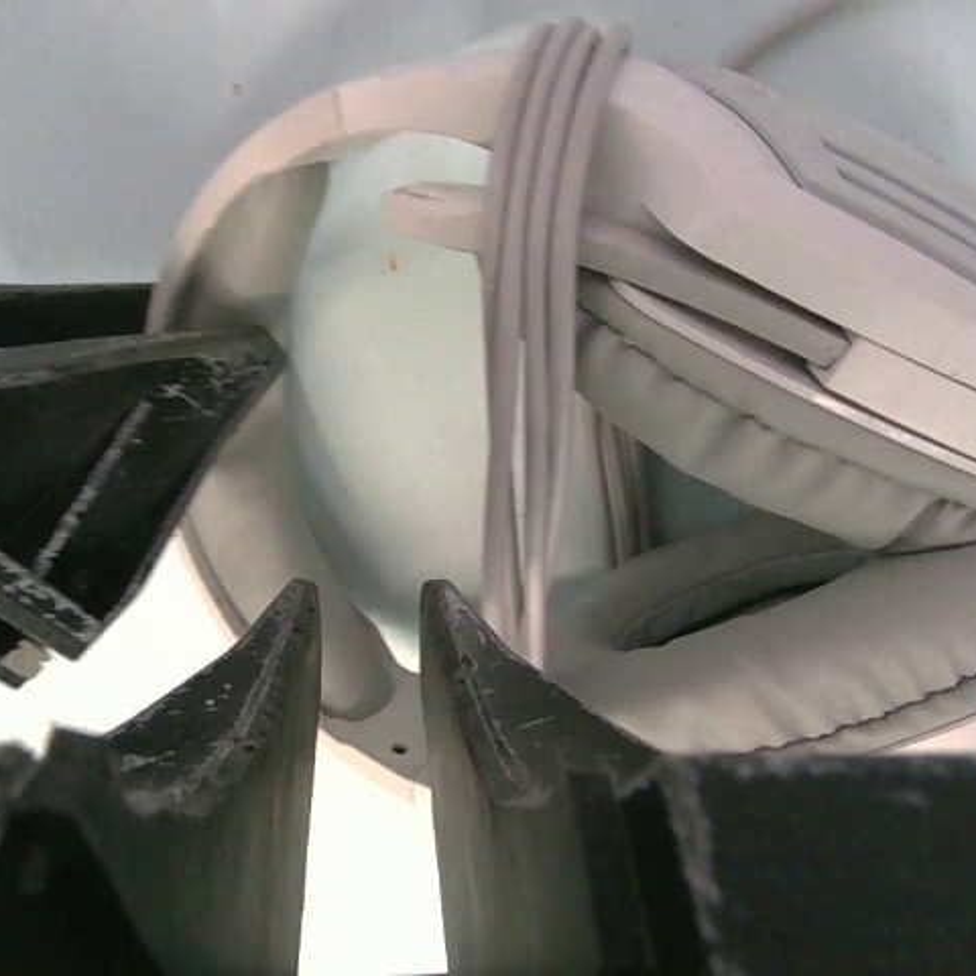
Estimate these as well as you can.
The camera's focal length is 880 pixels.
(1) So, are my fingers currently left of the white headset?
Solution: Yes.
(2) Is the ear cup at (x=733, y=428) positioned on the right of my jaws?
Solution: Yes.
